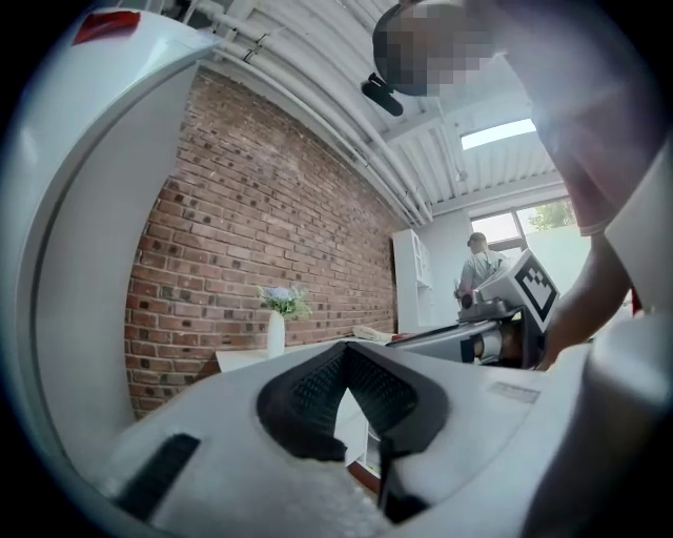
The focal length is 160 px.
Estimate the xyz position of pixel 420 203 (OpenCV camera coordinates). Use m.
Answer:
(1.208, -0.970, 2.163)

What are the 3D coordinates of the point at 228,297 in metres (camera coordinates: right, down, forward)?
(-0.512, 0.141, 0.639)

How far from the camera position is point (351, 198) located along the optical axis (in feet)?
5.043

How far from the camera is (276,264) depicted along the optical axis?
85.0 centimetres

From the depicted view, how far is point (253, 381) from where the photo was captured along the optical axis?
0.062 m

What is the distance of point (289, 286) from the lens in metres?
0.893

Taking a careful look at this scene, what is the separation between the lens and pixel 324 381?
0.266 feet

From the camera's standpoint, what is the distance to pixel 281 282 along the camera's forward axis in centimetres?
85.9

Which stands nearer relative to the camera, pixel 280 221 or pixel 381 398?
pixel 381 398

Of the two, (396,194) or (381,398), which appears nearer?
(381,398)

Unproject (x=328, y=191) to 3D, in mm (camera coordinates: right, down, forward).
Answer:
(-97, -649, 1284)

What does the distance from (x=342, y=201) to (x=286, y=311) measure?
3.740 ft

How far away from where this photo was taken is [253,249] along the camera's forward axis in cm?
76.6

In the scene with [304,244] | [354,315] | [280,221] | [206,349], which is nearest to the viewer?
[206,349]

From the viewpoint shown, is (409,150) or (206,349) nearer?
(206,349)

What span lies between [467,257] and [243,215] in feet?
10.082

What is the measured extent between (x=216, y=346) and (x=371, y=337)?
914 mm

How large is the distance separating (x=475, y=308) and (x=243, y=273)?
0.844m

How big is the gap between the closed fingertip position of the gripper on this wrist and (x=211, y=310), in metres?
0.746

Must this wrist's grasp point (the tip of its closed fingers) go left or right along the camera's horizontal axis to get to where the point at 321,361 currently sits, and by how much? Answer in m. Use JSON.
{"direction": "left", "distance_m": 0.019}

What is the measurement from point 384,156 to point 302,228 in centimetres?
133.6

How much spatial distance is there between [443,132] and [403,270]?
1770mm

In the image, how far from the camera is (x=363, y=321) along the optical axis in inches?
53.39

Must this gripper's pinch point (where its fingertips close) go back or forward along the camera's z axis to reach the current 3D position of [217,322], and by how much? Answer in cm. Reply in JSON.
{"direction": "forward", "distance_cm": 47.1}

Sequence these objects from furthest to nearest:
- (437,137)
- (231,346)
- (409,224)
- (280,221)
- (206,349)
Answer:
1. (409,224)
2. (437,137)
3. (280,221)
4. (231,346)
5. (206,349)

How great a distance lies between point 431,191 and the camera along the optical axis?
7.936 ft

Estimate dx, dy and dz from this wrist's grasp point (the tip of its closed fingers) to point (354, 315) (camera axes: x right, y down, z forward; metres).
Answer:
(0.115, 0.349, 1.173)
